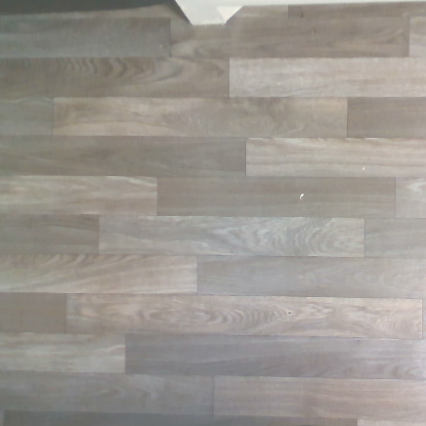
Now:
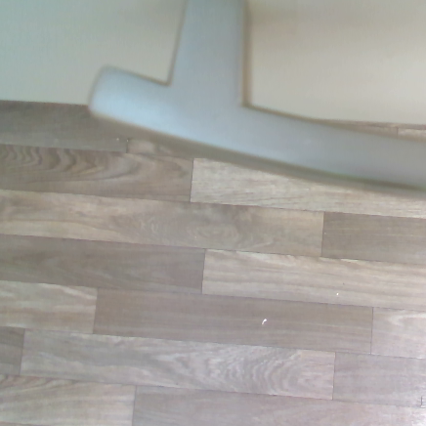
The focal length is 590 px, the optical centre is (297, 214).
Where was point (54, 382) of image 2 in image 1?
[128, 257]
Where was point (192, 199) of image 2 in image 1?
[231, 95]
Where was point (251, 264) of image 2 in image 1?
[287, 148]
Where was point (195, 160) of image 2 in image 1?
[231, 59]
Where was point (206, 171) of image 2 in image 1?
[241, 68]
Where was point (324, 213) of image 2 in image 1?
[348, 98]
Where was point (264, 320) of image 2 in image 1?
[301, 195]
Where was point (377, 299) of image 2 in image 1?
[398, 170]
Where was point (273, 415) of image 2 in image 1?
[314, 273]
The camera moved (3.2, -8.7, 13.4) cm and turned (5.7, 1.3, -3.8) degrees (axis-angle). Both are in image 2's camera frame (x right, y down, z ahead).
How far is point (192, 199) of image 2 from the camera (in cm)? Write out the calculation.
Match in image 1: (231, 95)
Lens distortion: small
Without the rotation = (231, 95) rotated by (-5.7, -1.3, 3.8) degrees = (225, 150)
Disparity in y = 150 − 199 = -49 px
Pixels from centre = 150 − 214 = -64 px
Depth = (focal length × move down − pixels from centre × move ahead) ÷ disparity = (590 × (-8.7) − (-64) × 13.4) ÷ (-49) = (-5133 − (-857.6)) ÷ (-49) = -4275.4 ÷ (-49) = 87.3 cm
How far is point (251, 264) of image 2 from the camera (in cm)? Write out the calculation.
Match in image 1: (287, 148)
Lens distortion: small
Without the rotation = (287, 148) rotated by (-5.7, -1.3, 3.8) degrees = (276, 206)
Disparity in y = 206 − 264 = -58 px
Pixels from centre = 206 − 214 = -8 px
Depth = (focal length × move down − pixels from centre × move ahead) ÷ disparity = (590 × (-8.7) − (-8) × 13.4) ÷ (-58) = (-5133 − (-107.2)) ÷ (-58) = -5025.8 ÷ (-58) = 86.7 cm
